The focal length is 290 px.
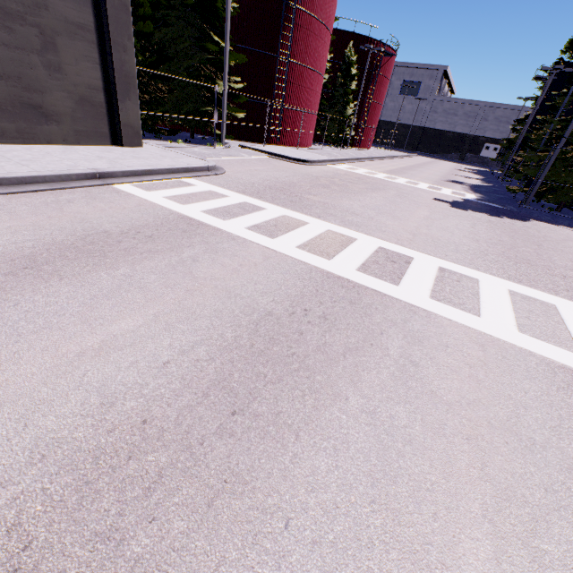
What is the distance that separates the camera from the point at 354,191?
13.0m

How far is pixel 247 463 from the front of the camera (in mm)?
2258

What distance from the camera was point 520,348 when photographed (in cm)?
423

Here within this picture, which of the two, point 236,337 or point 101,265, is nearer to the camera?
point 236,337

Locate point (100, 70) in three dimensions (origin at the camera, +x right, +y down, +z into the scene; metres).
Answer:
(-6.74, -7.85, 10.40)

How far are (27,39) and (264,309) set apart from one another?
11.6m

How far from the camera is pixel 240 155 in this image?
659 inches

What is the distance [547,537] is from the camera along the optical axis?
2.14m

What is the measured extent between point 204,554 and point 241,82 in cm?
2619

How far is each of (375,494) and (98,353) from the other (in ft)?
9.43

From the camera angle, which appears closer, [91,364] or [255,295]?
[91,364]

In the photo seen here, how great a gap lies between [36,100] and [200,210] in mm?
7408

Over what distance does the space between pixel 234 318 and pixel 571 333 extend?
564 centimetres

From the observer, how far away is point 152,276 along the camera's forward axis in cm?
435

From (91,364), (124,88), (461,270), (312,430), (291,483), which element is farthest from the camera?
(124,88)

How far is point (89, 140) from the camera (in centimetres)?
1091

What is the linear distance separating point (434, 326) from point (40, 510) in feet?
15.3

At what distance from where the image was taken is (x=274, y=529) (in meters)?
1.92

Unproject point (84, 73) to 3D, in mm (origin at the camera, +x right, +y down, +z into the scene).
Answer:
(-7080, -7457, 10047)

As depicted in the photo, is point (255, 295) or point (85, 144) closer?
point (255, 295)

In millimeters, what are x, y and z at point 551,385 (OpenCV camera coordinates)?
(3349, 1252, 3627)

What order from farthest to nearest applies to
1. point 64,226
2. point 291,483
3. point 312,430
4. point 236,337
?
point 64,226 → point 236,337 → point 312,430 → point 291,483

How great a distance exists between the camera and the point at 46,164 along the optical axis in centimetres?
781
